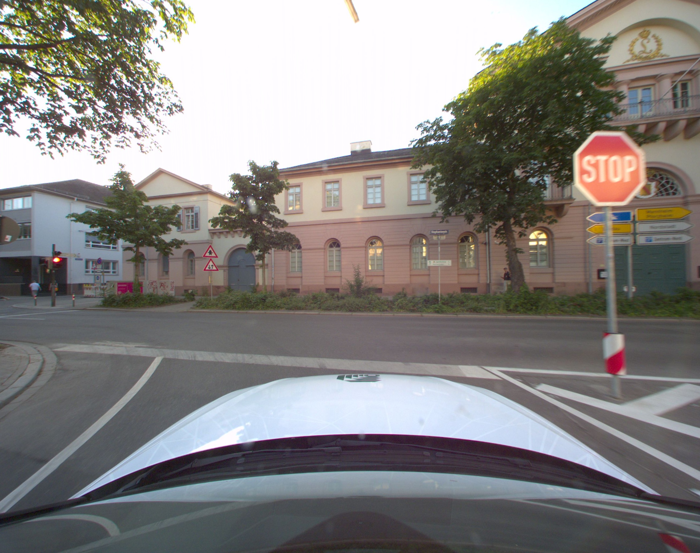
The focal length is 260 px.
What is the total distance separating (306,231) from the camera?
1954 cm

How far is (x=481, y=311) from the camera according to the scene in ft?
35.4

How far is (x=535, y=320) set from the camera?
28.6ft

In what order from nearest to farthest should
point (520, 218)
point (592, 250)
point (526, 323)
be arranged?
point (526, 323)
point (520, 218)
point (592, 250)

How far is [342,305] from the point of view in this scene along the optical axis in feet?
40.9

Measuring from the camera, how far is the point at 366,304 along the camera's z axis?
39.9 ft

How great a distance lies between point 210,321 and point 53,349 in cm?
386

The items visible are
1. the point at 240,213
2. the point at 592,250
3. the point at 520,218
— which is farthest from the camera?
the point at 592,250

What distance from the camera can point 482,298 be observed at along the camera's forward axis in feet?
41.4

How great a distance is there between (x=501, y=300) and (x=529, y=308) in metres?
1.02

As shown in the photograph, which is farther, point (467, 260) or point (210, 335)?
point (467, 260)

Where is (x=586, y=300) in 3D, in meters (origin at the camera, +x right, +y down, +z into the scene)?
(10.08, 1.10, 11.40)

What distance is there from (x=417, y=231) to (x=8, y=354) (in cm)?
1730

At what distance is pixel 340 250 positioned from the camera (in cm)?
1952

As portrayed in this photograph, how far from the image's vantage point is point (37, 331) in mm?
7866

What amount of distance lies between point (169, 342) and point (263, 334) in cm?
208

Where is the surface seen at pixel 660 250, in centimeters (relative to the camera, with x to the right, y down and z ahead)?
(1727, -137, 1477)

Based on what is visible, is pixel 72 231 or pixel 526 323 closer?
pixel 526 323

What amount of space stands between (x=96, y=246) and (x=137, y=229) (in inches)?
903

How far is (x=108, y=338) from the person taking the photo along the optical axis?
6718mm

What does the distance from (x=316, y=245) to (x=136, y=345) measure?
14.1m

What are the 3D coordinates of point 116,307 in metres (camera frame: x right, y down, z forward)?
(-13.70, 1.84, 15.04)

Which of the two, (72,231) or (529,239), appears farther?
(72,231)
